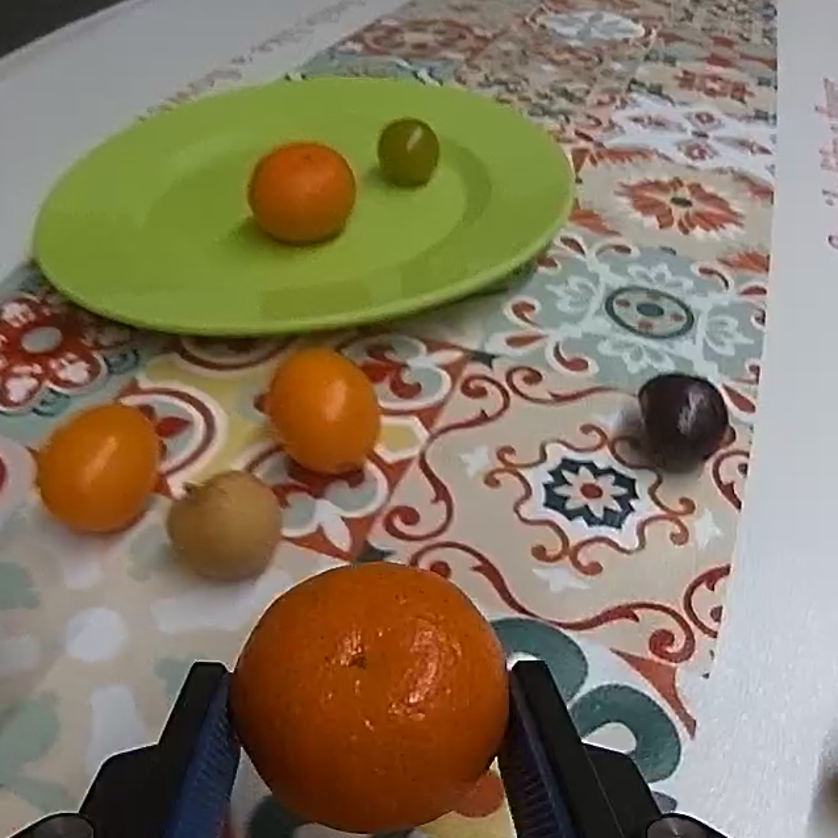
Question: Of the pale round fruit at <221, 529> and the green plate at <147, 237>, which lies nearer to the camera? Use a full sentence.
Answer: Looking at the pale round fruit at <221, 529> and the green plate at <147, 237>, what sits nearer the lens is the pale round fruit.

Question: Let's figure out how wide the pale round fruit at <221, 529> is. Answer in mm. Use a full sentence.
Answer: The width across the pale round fruit at <221, 529> works out to 28 millimetres.

